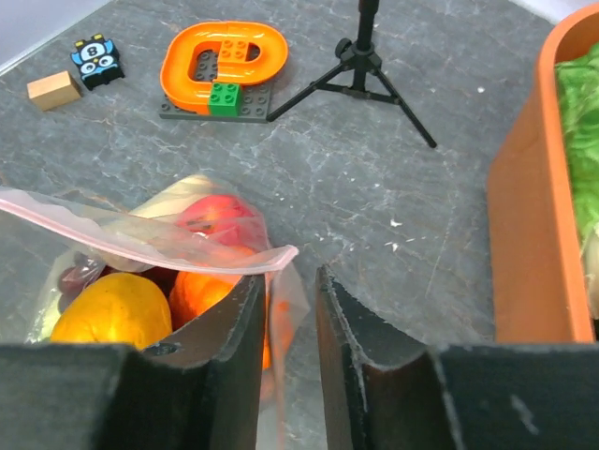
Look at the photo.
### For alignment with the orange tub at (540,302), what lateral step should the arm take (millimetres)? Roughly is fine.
155 right

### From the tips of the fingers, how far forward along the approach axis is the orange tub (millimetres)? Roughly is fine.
40

